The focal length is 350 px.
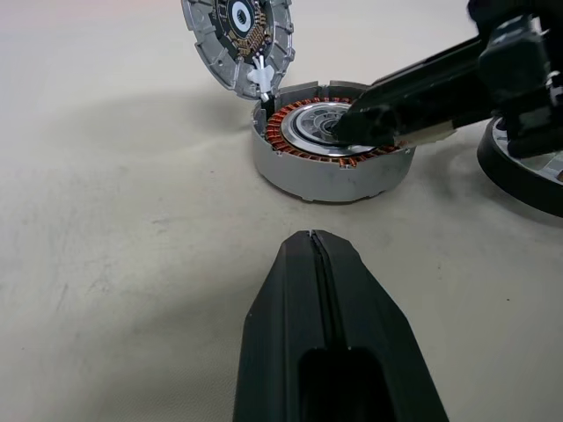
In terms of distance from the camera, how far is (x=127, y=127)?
240 mm

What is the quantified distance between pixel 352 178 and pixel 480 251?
0.214ft

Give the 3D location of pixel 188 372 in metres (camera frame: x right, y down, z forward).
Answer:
(-0.032, 0.055, 0.116)

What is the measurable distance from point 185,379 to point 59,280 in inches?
2.97

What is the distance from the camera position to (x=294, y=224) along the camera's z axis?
0.17 metres

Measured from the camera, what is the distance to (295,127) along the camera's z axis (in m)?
0.19

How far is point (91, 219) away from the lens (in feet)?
0.57

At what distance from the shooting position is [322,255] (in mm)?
80

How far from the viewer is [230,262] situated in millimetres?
151

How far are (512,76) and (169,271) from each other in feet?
0.46

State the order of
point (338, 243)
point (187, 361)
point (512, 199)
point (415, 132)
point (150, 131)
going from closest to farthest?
point (338, 243)
point (187, 361)
point (415, 132)
point (512, 199)
point (150, 131)

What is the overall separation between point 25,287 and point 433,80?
0.604 ft

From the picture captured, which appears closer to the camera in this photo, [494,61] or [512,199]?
[494,61]

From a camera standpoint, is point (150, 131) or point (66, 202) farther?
point (150, 131)

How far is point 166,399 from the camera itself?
110 mm

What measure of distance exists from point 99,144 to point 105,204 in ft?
0.21

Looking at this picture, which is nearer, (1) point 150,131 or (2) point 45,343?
(2) point 45,343

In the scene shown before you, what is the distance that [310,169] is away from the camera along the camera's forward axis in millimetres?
164

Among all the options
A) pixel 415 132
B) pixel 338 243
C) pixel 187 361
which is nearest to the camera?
pixel 338 243

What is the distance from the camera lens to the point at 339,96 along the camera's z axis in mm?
219

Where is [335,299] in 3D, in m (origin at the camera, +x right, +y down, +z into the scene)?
(0.010, 0.017, 0.066)

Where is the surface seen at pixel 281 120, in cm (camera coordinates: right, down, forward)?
(-0.1, -5.3, 20.0)

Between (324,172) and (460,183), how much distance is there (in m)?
0.08
